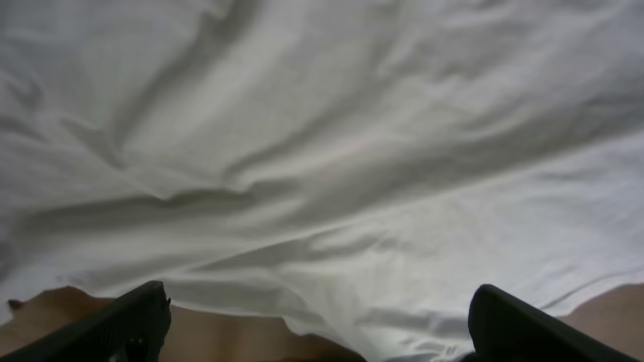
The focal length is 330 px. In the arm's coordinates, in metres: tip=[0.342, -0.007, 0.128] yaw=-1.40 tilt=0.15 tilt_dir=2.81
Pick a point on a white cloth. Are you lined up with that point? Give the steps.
White cloth: pixel (325, 160)
Going straight down, the gripper lands at: (336, 121)
Error right in the picture ≈ -0.007 m
Error up in the picture ≈ -0.028 m
Picture right, in the arm's axes = (cos(yaw), sin(yaw)) = (cos(-1.40), sin(-1.40)) = (0.170, -0.985)
Picture up, in the arm's axes = (-sin(yaw), cos(yaw)) = (0.985, 0.170)
Move = error right × picture right + error up × picture up = -0.007 × (0.170, -0.985) + (-0.028) × (0.985, 0.170) = (-0.029, 0.002) m
New position = tip + move = (0.342, -0.007) + (-0.029, 0.002) = (0.313, -0.005) m
Length of the move = √((-0.029)² + 0.002²) = 0.029 m
Lined up (within 0.02 m)? 0.029 ≥ 0.02, so no
